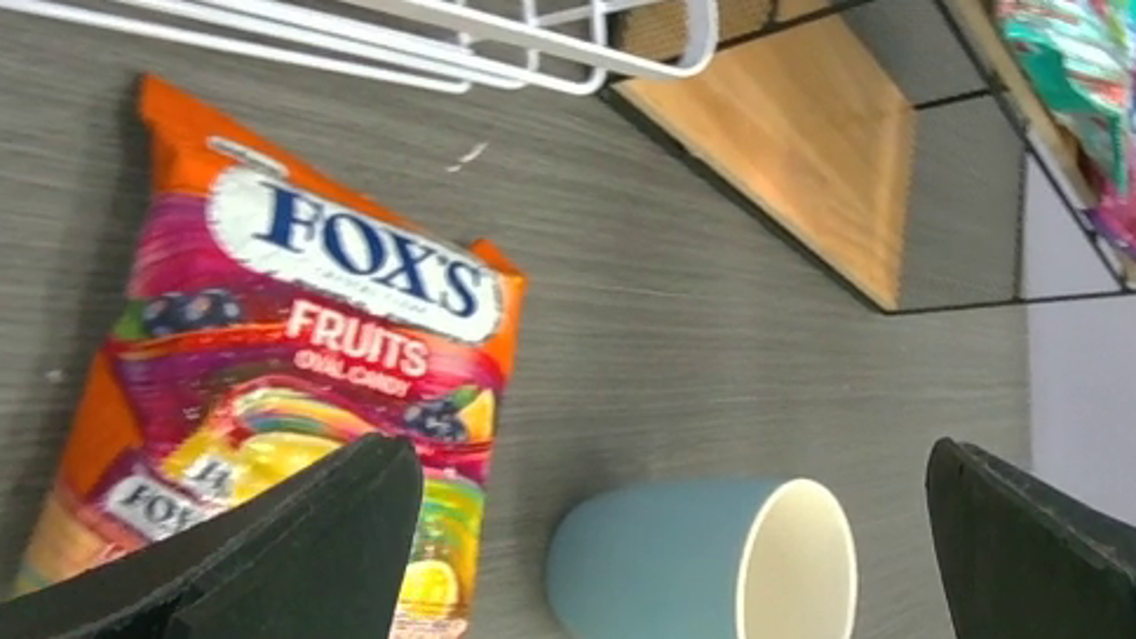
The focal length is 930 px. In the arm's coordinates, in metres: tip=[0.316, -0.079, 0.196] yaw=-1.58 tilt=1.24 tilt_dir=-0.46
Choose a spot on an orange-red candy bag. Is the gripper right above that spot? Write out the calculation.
Orange-red candy bag: at (294, 323)
Spot straight below the gripper: (238, 458)
Gap right in the image ≈ 0.014 m
Gap up in the image ≈ 0.037 m
Image right, in the arm's axes = (cos(yaw), sin(yaw)) = (cos(-1.58), sin(-1.58)) = (-0.009, -1.000)
Image up, in the arm's axes = (-sin(yaw), cos(yaw)) = (1.000, -0.009)
Move = gap right * image right + gap up * image up = 0.014 * (-0.009, -1.000) + 0.037 * (1.000, -0.009) = (0.037, -0.014) m
New position = tip + move = (0.316, -0.079) + (0.037, -0.014) = (0.353, -0.093) m
Distance to move = sqrt(0.037^2 + (-0.014)^2) = 0.040 m
Lined up (within 0.02 m)? 0.040 >= 0.02, so no
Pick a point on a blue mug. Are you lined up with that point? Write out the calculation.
Blue mug: at (717, 586)
Spot straight below the gripper: (238, 458)
Gap right in the image ≈ 0.136 m
Gap up in the image ≈ -0.042 m
Image right, in the arm's axes = (cos(yaw), sin(yaw)) = (cos(-1.58), sin(-1.58)) = (-0.009, -1.000)
Image up, in the arm's axes = (-sin(yaw), cos(yaw)) = (1.000, -0.009)
Move = gap right * image right + gap up * image up = 0.136 * (-0.009, -1.000) + (-0.042) * (1.000, -0.009) = (-0.043, -0.136) m
New position = tip + move = (0.316, -0.079) + (-0.043, -0.136) = (0.273, -0.215) m
Distance to move = sqrt((-0.043)^2 + (-0.136)^2) = 0.143 m
Lined up (within 0.02 m)? 0.143 >= 0.02, so no
